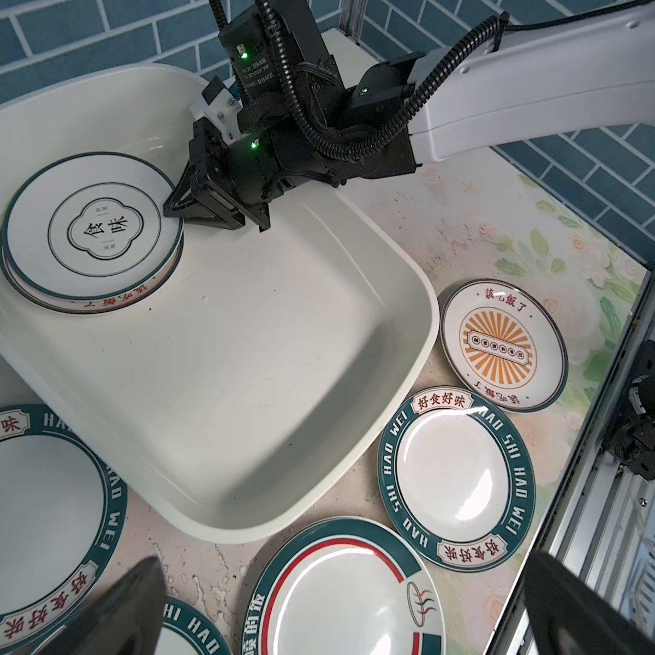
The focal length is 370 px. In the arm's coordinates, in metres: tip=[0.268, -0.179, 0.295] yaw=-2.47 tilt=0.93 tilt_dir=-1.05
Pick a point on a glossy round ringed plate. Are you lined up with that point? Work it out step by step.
Glossy round ringed plate: pixel (457, 481)
Spot straight below the gripper: (278, 556)
Offset right in the image ≈ 0.196 m
Offset up in the image ≈ 0.068 m
Image right, in the arm's axes = (cos(yaw), sin(yaw)) = (cos(-2.47), sin(-2.47)) = (-0.783, -0.622)
Image up, in the arm's axes = (-sin(yaw), cos(yaw)) = (0.622, -0.783)
Move = offset right × image right + offset up × image up = 0.196 × (-0.783, -0.622) + 0.068 × (0.622, -0.783) = (-0.111, -0.175) m
Target = tip + move = (0.268, -0.179) + (-0.111, -0.175) = (0.157, -0.354) m
Distance to move = √((-0.111)² + (-0.175)²) = 0.207 m
Lined up (within 0.02 m)? 0.207 ≥ 0.02, so no
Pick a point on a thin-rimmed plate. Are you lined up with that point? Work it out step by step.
Thin-rimmed plate: pixel (344, 594)
Spot straight below the gripper: (278, 556)
Offset right in the image ≈ 0.065 m
Offset up in the image ≈ -0.031 m
Image right, in the arm's axes = (cos(yaw), sin(yaw)) = (cos(-2.47), sin(-2.47)) = (-0.783, -0.622)
Image up, in the arm's axes = (-sin(yaw), cos(yaw)) = (0.622, -0.783)
Move = offset right × image right + offset up × image up = 0.065 × (-0.783, -0.622) + (-0.031) × (0.622, -0.783) = (-0.070, -0.016) m
Target = tip + move = (0.268, -0.179) + (-0.070, -0.016) = (0.198, -0.195) m
Distance to move = √((-0.070)² + (-0.016)²) = 0.072 m
Lined up (within 0.02 m)? 0.072 ≥ 0.02, so no
